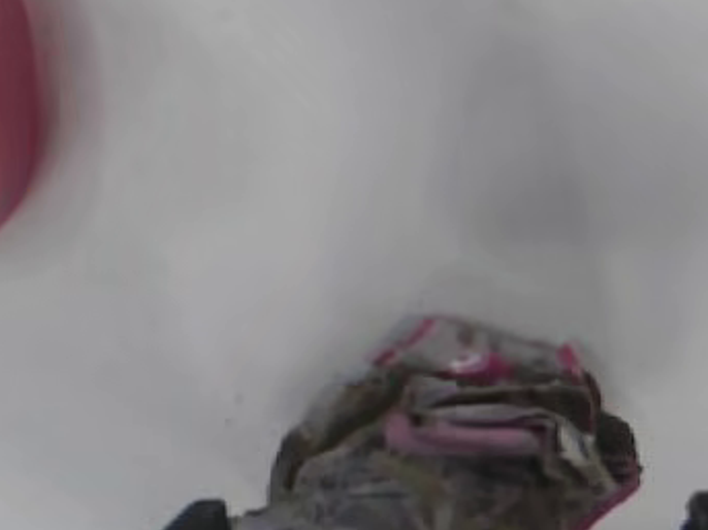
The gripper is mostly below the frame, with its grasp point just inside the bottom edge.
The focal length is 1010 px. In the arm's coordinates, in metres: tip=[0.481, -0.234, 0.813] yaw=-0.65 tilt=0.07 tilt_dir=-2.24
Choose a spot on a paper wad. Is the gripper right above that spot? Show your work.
Paper wad: pixel (442, 458)
Where the gripper would land: (450, 525)
Gap right in the image: about -0.001 m
Gap up in the image: about 0.005 m
Image right, in the arm's axes = (cos(yaw), sin(yaw)) = (cos(-0.65), sin(-0.65)) = (0.796, -0.605)
Image up, in the arm's axes = (-sin(yaw), cos(yaw)) = (0.605, 0.796)
Move = gap right * image right + gap up * image up = -0.001 * (0.796, -0.605) + 0.005 * (0.605, 0.796) = (0.002, 0.005) m
Target = tip + move = (0.481, -0.234) + (0.002, 0.005) = (0.483, -0.229) m
Length of the move = sqrt(0.002^2 + 0.005^2) = 0.005 m
Lined up (within 0.02 m)? 0.005 < 0.02, so yes
